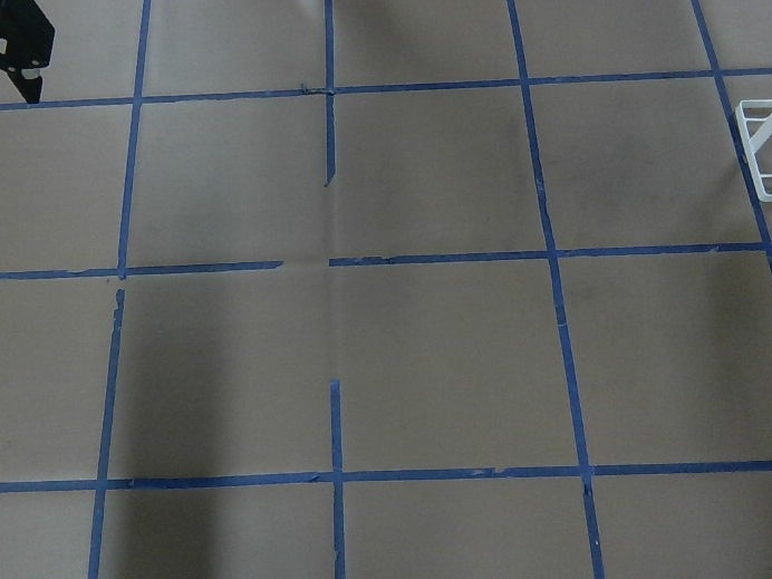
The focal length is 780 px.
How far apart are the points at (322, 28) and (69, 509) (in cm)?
66.4
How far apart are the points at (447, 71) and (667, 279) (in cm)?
36.5
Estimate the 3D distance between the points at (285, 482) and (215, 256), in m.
0.270
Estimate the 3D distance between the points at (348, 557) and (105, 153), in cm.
55.3
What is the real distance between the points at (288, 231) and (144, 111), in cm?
25.7
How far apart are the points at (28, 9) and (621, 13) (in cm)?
79.9
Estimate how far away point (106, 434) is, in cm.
81.5
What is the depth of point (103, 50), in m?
1.034
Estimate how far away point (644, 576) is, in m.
0.735
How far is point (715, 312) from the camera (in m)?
0.832
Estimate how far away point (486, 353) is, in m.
0.832
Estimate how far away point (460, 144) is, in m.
0.940
